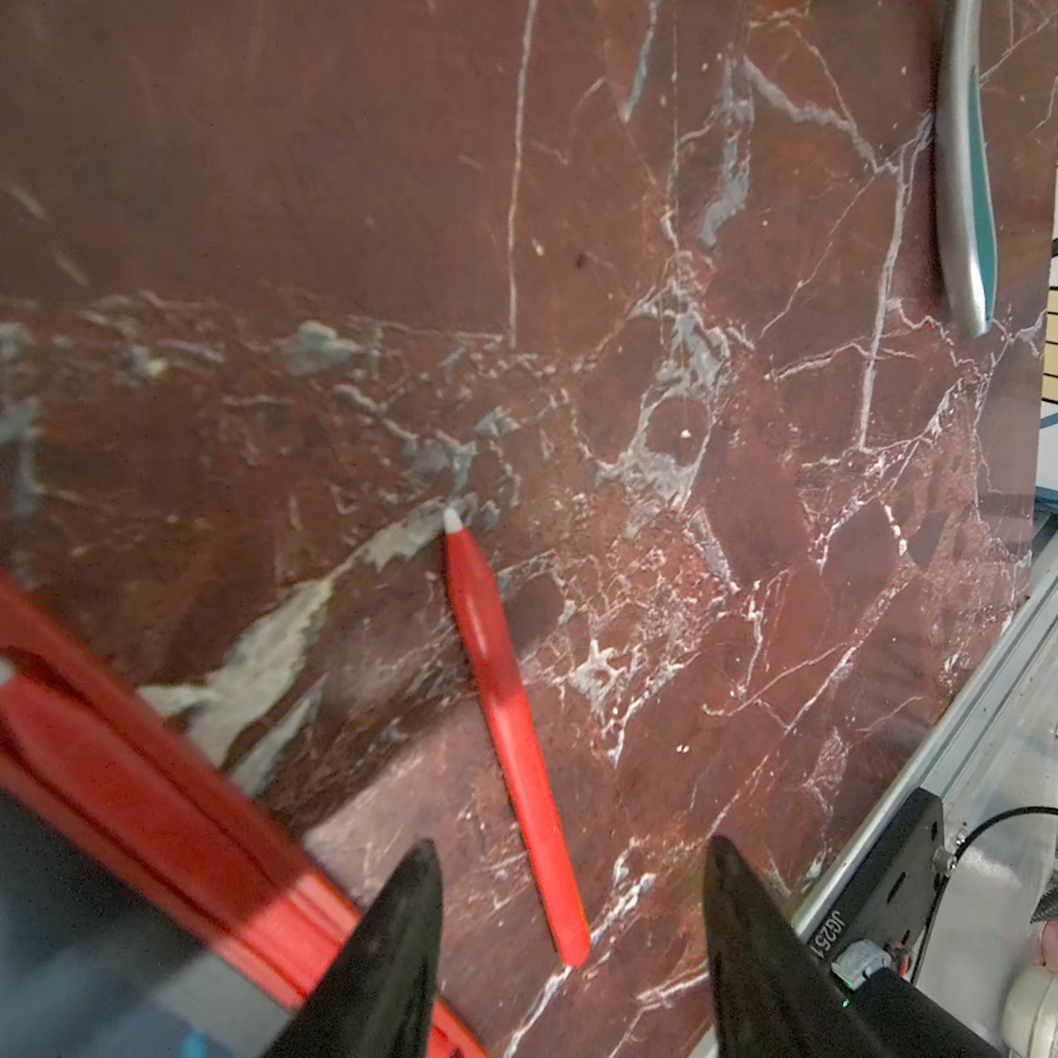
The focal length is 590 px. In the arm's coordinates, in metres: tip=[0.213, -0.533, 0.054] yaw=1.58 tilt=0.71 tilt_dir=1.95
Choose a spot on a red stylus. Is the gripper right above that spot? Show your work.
Red stylus: at (474, 592)
Going straight down, the gripper lands at: (463, 756)
Offset right in the image ≈ 0.001 m
Offset up in the image ≈ 0.034 m
Image right, in the arm's axes = (cos(yaw), sin(yaw)) = (cos(1.58), sin(1.58)) = (-0.009, 1.000)
Image up, in the arm's axes = (-sin(yaw), cos(yaw)) = (-1.000, -0.009)
Move = offset right · image right + offset up · image up = 0.001 · (-0.009, 1.000) + 0.034 · (-1.000, -0.009) = (-0.034, 0.001) m
Target = tip + move = (0.213, -0.533) + (-0.034, 0.001) = (0.179, -0.532) m
Length of the move = √((-0.034)² + 0.001²) = 0.034 m
Lined up (within 0.02 m)? 0.034 ≥ 0.02, so no
